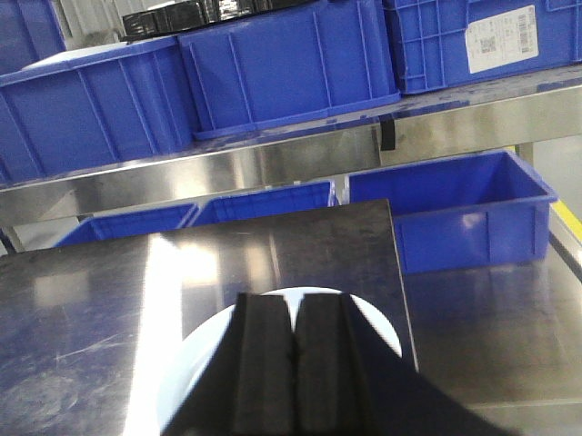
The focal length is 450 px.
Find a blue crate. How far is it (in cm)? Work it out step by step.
Position in the image: (310, 61)
Opposite edges: (190, 83), (387, 46)
Span in pixels = √((387 - 190)² + (83 - 46)²) = 200 px
Real span ≈ 34.1 cm
Distance from the camera = focal length × real span / span in pixels = 450 × 34.1 / 200 = 76.7 cm
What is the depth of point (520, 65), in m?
0.724
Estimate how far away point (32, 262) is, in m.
0.686
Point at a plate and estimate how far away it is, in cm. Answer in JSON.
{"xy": [188, 363], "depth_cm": 37.2}
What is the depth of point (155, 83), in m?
0.701
